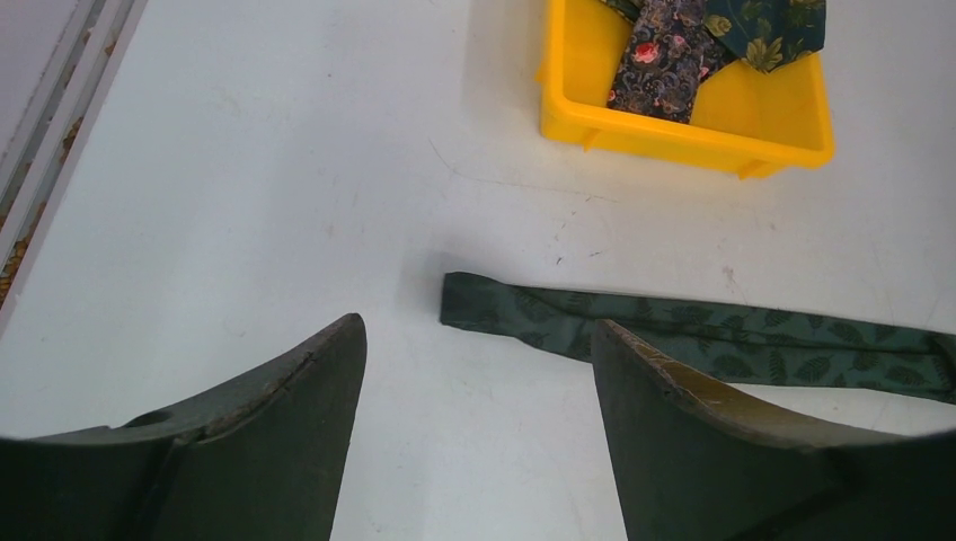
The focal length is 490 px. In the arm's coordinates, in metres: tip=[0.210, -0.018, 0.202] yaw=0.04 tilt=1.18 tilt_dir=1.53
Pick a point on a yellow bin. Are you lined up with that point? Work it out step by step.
Yellow bin: pixel (768, 121)
Spot straight below the gripper: (421, 376)
Gap right in the image ≈ 0.308 m
Gap up in the image ≈ 0.233 m
Image right, in the arm's axes = (cos(yaw), sin(yaw)) = (cos(0.04), sin(0.04)) = (0.999, 0.040)
Image up, in the arm's axes = (-sin(yaw), cos(yaw)) = (-0.040, 0.999)
Move = gap right × image right + gap up × image up = 0.308 × (0.999, 0.040) + 0.233 × (-0.040, 0.999) = (0.298, 0.245) m
Target = tip + move = (0.210, -0.018) + (0.298, 0.245) = (0.508, 0.227) m
Distance to move = √(0.298² + 0.245²) = 0.386 m
Lined up (within 0.02 m)? 0.386 ≥ 0.02, so no
